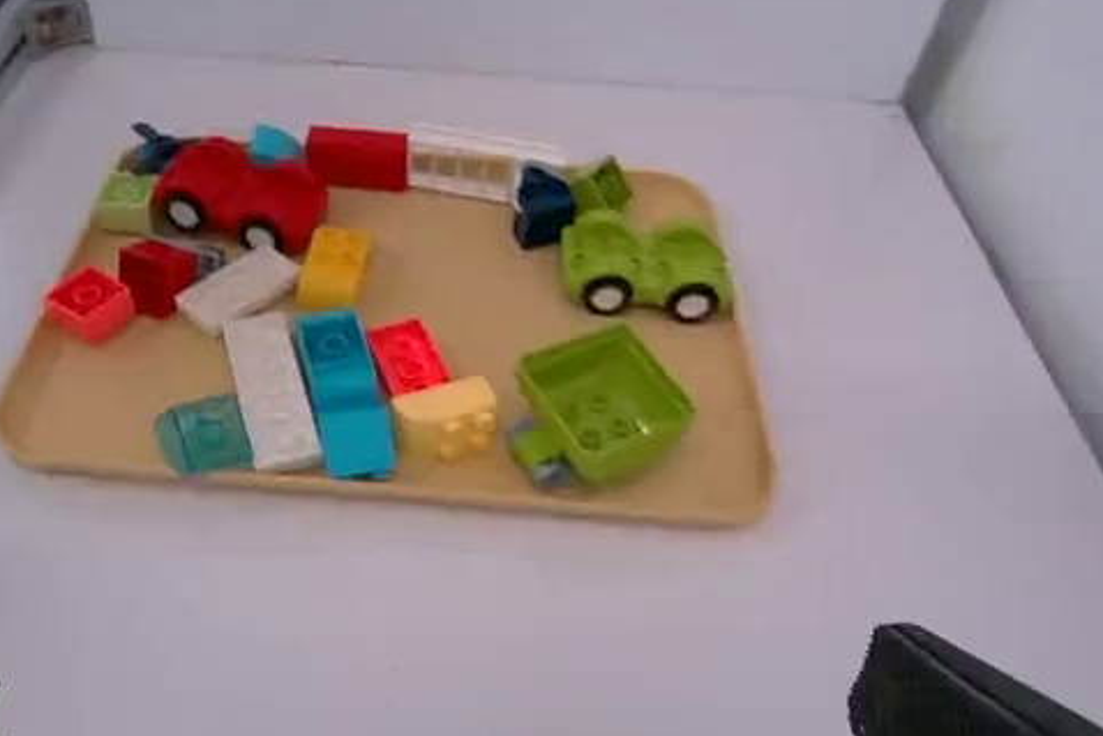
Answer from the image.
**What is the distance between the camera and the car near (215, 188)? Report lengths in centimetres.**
52.4 centimetres.

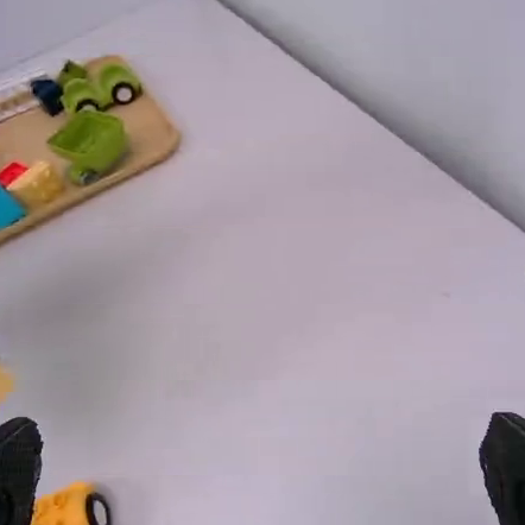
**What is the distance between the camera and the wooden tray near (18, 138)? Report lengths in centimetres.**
59.5 centimetres.

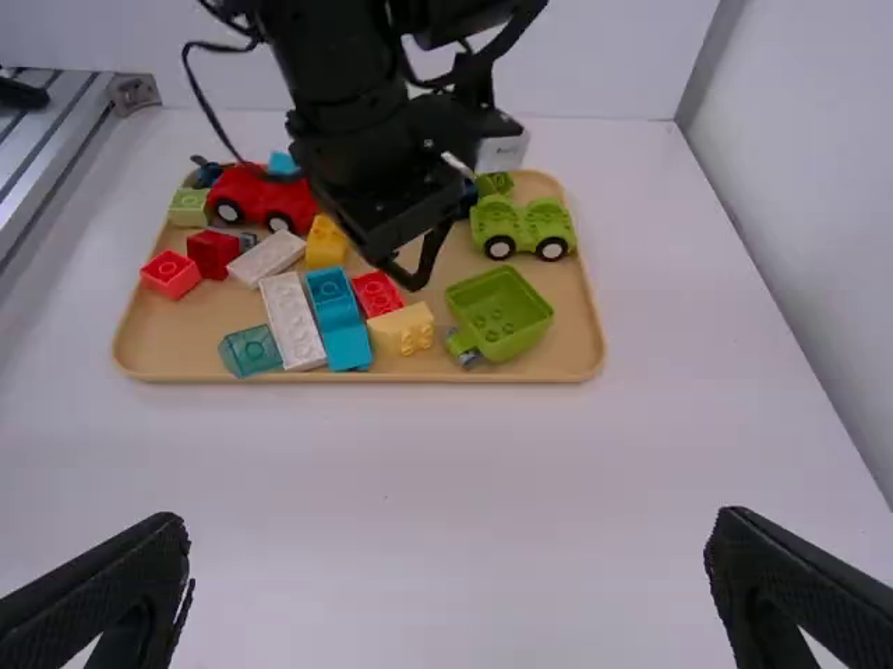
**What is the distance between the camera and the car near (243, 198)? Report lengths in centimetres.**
48.8 centimetres.

